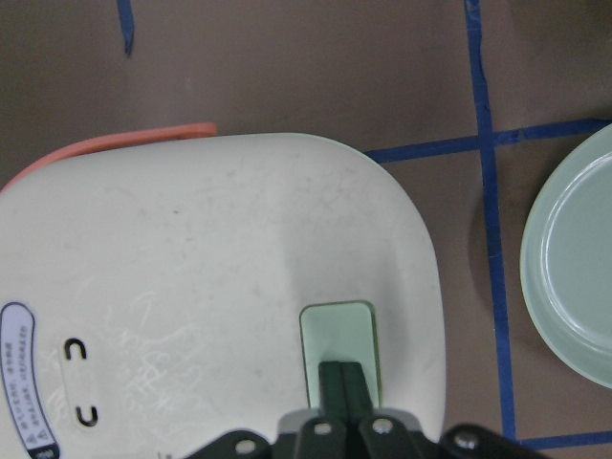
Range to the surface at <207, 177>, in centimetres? Roughly 15.0cm.
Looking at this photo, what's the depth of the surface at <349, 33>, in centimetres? Roughly 31.0cm.
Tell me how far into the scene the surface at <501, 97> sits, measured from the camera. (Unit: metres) Roughly 0.308m.
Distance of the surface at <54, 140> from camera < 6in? No.
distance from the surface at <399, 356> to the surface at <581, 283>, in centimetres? Roughly 22.4cm.
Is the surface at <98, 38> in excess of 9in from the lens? Yes.
